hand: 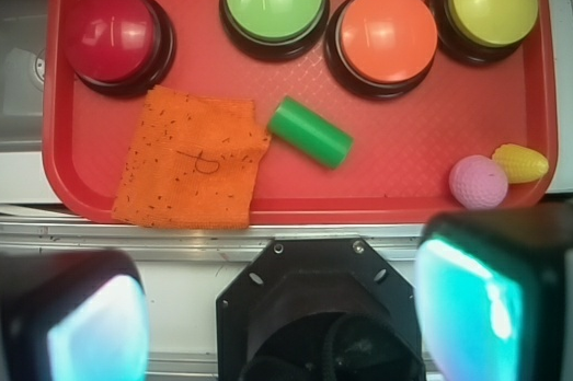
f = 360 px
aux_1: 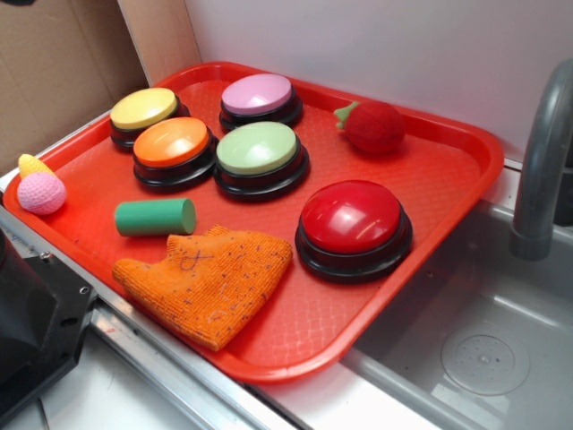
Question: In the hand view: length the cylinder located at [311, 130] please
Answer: The real-world length of the cylinder located at [311, 130] comes to approximately 61 millimeters.

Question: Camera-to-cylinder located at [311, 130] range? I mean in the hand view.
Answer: From where the picture was taken, the cylinder located at [311, 130] is about 262 millimeters away.

